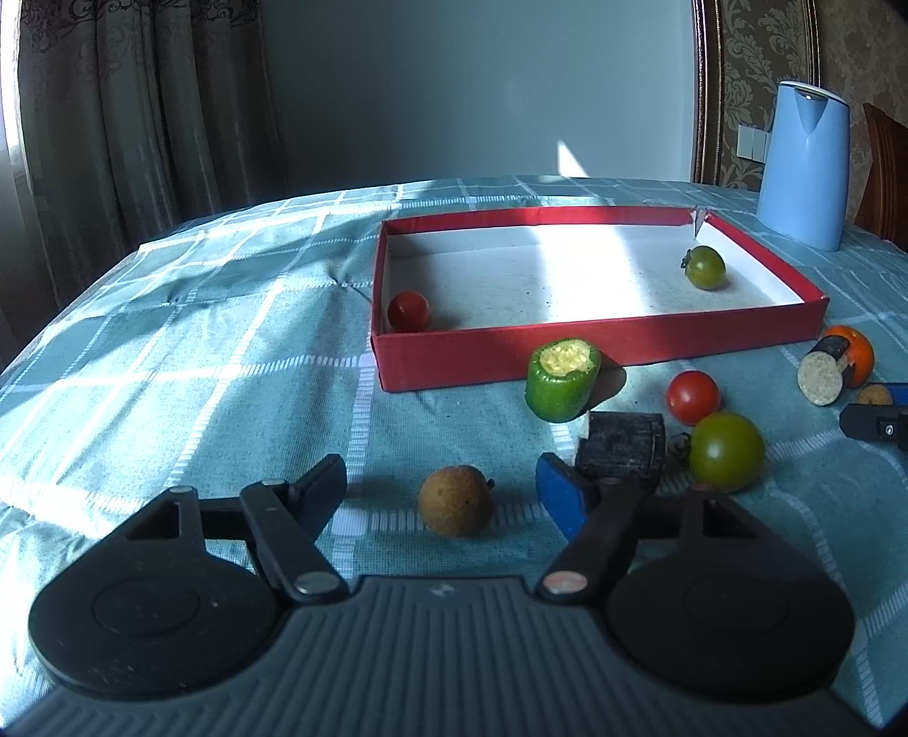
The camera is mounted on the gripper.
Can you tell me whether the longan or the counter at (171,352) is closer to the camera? longan
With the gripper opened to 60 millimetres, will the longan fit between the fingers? Yes
